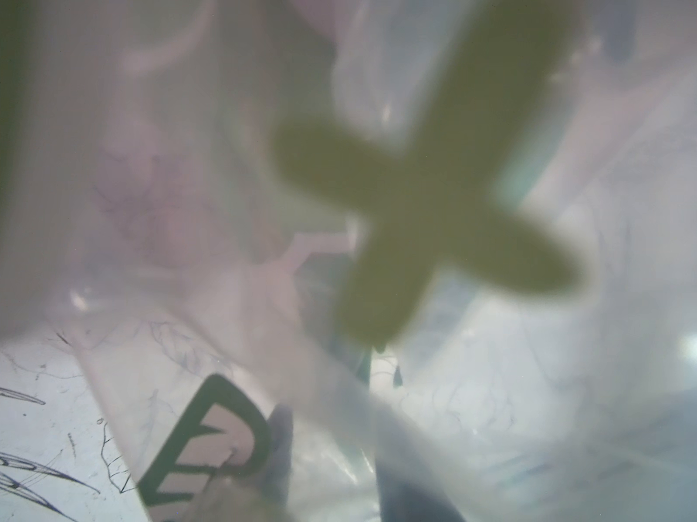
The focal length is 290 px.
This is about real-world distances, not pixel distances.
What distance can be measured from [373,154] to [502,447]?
206 millimetres

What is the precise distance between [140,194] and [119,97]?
37mm

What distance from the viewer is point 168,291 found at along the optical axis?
0.135 m

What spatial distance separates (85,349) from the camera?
0.435 feet

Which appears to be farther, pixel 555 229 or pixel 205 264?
pixel 555 229

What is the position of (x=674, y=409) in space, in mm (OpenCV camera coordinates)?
(254, 108, 243)

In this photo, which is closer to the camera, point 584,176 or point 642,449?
point 584,176

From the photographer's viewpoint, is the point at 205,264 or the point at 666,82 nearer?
the point at 205,264

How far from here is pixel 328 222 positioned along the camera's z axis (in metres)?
0.142

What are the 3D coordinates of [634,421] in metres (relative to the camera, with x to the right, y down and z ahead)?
(0.217, 0.114, 0.235)

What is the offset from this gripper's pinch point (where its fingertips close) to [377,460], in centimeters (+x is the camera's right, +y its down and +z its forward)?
(2.2, 6.8, 9.0)

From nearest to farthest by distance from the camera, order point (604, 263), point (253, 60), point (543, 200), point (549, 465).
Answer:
point (253, 60)
point (543, 200)
point (604, 263)
point (549, 465)

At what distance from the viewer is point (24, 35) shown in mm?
102

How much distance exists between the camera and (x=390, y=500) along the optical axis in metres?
0.075

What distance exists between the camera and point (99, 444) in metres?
0.144

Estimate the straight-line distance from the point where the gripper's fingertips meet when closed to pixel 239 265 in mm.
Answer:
79

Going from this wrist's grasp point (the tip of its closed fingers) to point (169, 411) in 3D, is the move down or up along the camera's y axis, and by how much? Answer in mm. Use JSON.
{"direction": "down", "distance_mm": 24}

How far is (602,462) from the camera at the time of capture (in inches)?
9.36

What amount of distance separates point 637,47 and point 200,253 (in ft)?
0.815

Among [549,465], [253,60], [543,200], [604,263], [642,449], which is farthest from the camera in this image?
[642,449]

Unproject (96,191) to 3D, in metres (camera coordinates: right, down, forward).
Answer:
(-0.107, -0.028, 0.119)

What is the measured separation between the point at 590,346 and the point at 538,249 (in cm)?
8.6

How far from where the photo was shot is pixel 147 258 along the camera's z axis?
0.130m

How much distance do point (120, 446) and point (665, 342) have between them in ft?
1.165

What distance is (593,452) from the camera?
23.3cm

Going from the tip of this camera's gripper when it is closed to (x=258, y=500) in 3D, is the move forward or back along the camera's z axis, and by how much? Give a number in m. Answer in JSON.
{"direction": "back", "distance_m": 0.034}

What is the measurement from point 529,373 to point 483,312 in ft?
0.195
